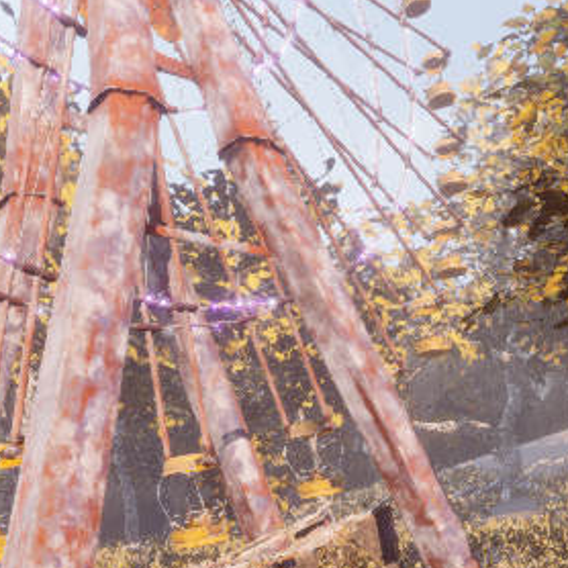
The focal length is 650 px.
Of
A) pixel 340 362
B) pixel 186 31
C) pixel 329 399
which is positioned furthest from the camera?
pixel 329 399

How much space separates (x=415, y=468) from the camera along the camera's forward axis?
19270 millimetres

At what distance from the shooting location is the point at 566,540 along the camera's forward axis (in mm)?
26963

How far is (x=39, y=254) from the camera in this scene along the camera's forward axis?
17124 mm

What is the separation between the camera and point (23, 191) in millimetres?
19830

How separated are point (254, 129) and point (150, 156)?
4426 millimetres

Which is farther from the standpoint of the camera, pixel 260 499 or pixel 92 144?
pixel 260 499

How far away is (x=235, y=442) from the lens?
24.3m

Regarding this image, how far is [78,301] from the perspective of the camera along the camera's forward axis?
13987 mm

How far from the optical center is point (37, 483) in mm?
11731

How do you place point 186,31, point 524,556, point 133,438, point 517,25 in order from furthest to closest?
point 133,438, point 517,25, point 524,556, point 186,31

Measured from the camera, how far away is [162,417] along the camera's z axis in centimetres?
2008

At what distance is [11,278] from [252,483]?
11.4m

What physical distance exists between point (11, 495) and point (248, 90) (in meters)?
38.9

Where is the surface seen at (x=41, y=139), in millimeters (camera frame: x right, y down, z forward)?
(-7558, -4230, 22342)

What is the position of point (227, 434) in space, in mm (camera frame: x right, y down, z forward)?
(-2122, 5780, 24248)

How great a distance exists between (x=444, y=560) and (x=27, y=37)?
21257 mm

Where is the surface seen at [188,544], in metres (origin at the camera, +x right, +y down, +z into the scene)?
(-2.71, 7.41, 17.59)

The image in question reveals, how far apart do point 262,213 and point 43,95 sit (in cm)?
823

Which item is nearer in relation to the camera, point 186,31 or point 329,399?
point 186,31

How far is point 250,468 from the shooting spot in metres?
24.4

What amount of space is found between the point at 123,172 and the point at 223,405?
10865 millimetres

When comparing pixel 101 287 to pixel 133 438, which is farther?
pixel 133 438
